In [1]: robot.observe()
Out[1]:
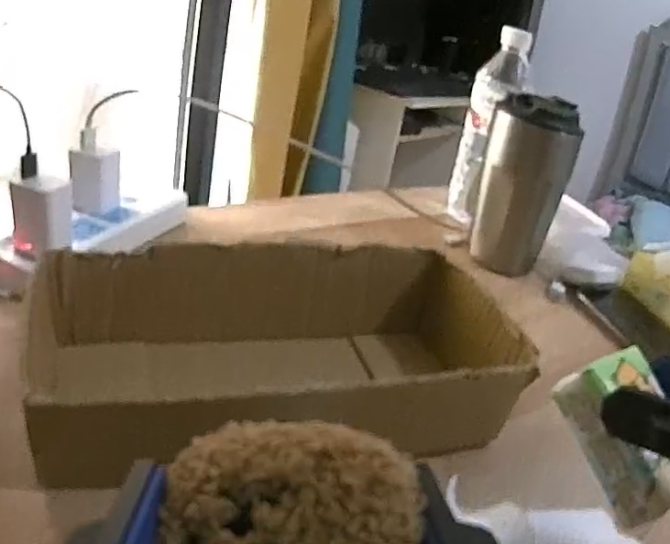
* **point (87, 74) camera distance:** 160.0 cm
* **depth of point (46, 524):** 21.4 cm
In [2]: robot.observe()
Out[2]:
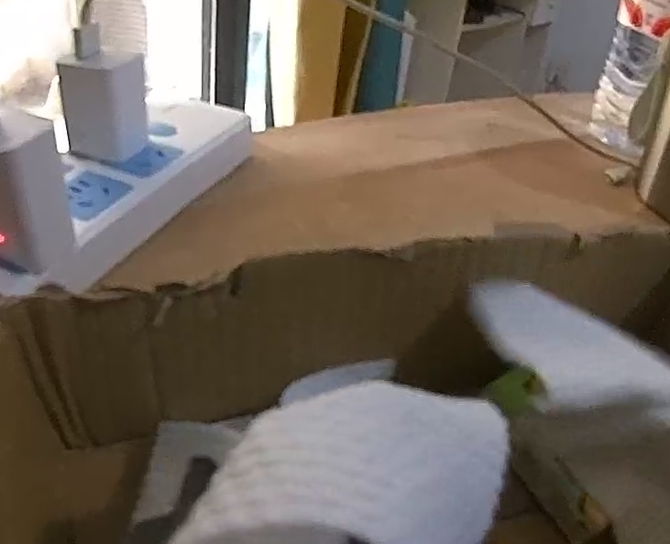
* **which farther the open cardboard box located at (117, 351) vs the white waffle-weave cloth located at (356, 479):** The open cardboard box
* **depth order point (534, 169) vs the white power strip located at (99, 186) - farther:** Point (534, 169)
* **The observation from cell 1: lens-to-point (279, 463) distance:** 9.9 cm
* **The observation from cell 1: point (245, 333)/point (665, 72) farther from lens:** Point (665, 72)
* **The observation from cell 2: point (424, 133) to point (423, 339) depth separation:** 21.0 cm
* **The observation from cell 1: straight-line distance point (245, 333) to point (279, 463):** 26.5 cm
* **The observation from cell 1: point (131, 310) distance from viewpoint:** 32.4 cm
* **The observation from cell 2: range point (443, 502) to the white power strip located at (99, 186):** 22.7 cm
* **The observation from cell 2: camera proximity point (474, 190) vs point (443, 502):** Point (443, 502)
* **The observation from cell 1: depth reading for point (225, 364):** 33.8 cm
